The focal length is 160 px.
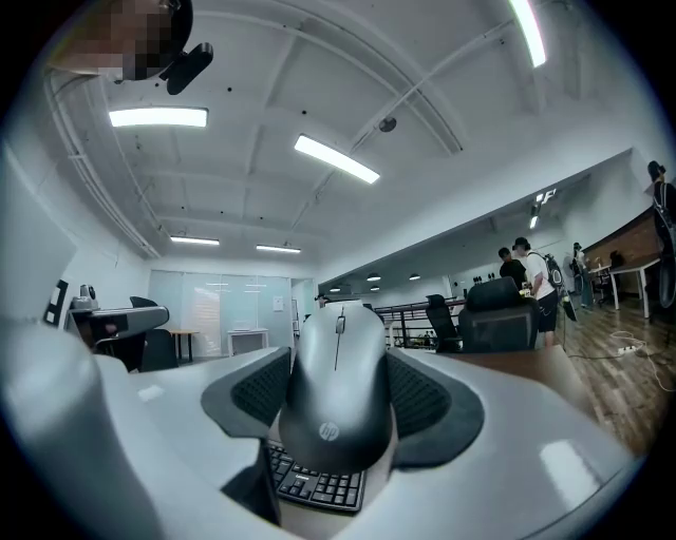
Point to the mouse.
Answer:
(336,379)

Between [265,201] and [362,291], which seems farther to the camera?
[362,291]

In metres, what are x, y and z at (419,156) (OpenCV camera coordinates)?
(1.581, -2.181, 2.496)

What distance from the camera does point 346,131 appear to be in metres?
2.07

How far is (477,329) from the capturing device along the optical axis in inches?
30.50

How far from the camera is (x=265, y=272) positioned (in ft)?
16.72

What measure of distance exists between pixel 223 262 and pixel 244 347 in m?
2.71

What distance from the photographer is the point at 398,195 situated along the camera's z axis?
318.0cm

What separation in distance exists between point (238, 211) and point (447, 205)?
15.663 feet

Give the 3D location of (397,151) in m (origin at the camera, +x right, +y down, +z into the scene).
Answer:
(1.096, -2.172, 2.430)

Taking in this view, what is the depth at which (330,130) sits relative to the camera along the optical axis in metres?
2.04

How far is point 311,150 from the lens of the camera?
5.104ft

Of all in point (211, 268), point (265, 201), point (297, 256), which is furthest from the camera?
point (297, 256)

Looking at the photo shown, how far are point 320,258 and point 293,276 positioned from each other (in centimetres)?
124.4

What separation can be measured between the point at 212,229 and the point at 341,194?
3.95 metres

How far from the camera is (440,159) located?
92.26 inches

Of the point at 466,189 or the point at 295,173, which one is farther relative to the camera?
the point at 295,173

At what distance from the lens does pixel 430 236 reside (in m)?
2.62
